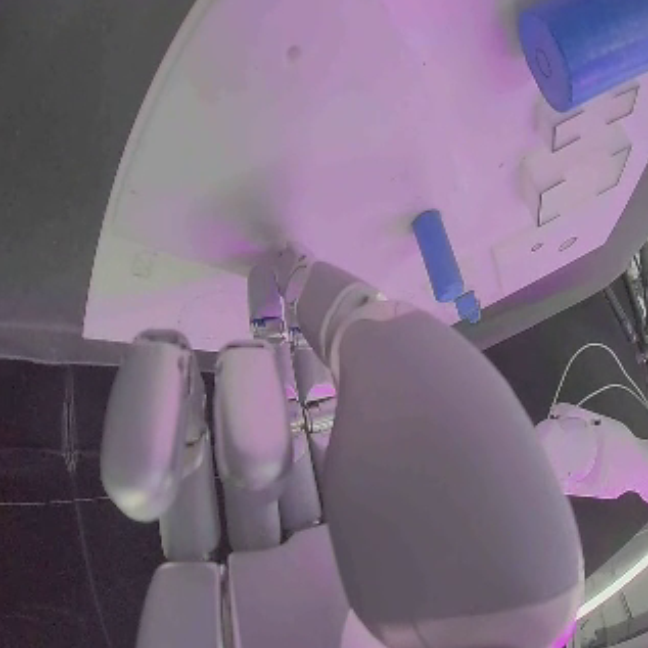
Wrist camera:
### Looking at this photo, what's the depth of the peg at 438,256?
12.9 centimetres

